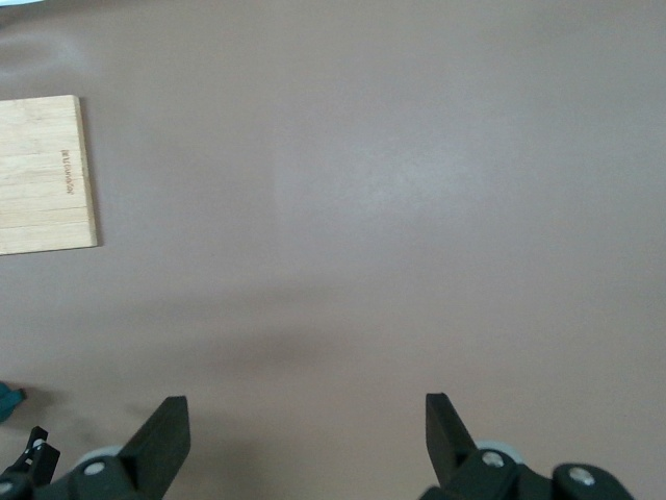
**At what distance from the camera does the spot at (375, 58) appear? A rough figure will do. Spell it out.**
Sixty-two centimetres

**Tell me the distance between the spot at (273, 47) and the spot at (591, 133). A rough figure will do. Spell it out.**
Fifty-two centimetres

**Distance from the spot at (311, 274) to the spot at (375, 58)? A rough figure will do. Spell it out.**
Thirty-five centimetres

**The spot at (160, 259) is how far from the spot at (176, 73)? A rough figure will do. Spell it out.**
Thirty centimetres

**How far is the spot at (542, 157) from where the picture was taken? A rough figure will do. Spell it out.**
Sixty-three centimetres

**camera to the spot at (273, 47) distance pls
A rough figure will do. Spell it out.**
Sixty-two centimetres

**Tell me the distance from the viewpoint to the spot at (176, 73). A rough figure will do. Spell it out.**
Sixty-three centimetres

